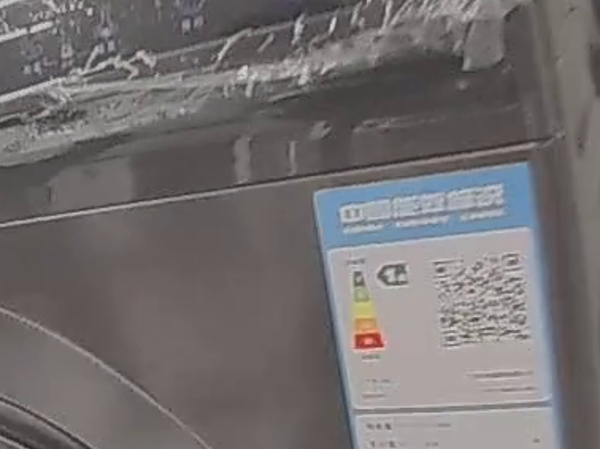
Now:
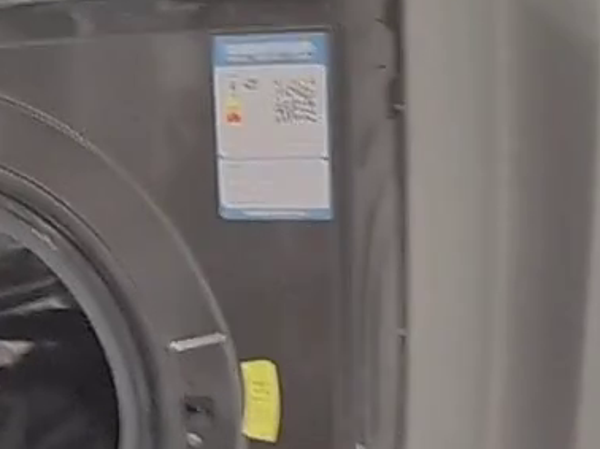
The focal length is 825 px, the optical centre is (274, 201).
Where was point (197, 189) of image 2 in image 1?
out of view
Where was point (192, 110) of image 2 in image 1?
[297, 330]
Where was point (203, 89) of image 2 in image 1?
[311, 291]
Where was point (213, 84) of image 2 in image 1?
[326, 281]
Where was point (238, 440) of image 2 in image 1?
out of view
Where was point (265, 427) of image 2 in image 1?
out of view
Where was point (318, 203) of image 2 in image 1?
out of view
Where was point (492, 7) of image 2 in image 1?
out of view
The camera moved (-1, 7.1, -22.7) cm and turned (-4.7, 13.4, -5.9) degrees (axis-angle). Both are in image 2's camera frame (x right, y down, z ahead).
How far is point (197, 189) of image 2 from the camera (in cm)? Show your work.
Same point in image 1: out of view, so can't triangulate
Depth ~ 50.0 cm
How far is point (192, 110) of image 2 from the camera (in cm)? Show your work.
Same point in image 1: (297, 330)
Lens distortion: small
With the camera's turn undone = (297, 330) rotated by (4.7, -13.4, 5.9) degrees = (92, 255)
Shift in y = 255 - 110 = 145 px
Pixels from centre = 255 - 201 = 54 px
Depth = (focal length * move down - pixels from centre * move ahead) / shift = (825 * 7.1 - 54 * (-22.7)) / 145 = (5857.5 - (-1225.8)) / 145 = 7083.3 / 145 = 48.9 cm
